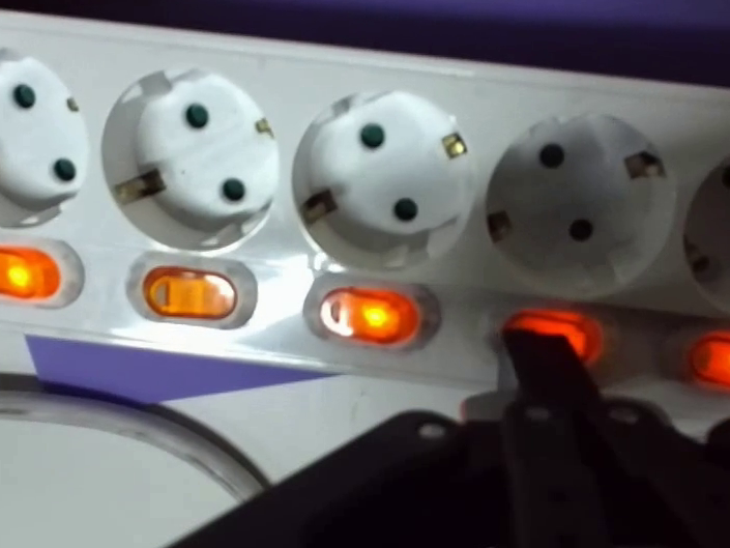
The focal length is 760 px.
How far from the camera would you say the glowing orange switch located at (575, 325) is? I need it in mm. ~169 mm.
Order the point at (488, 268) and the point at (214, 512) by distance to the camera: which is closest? The point at (488, 268).
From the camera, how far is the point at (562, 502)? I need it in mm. ~94 mm.
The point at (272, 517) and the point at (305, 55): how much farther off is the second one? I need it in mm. ~60 mm.
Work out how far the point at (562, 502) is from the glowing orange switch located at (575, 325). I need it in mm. ~80 mm.
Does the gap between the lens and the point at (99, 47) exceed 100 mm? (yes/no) Yes.
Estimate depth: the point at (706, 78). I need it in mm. ~187 mm.
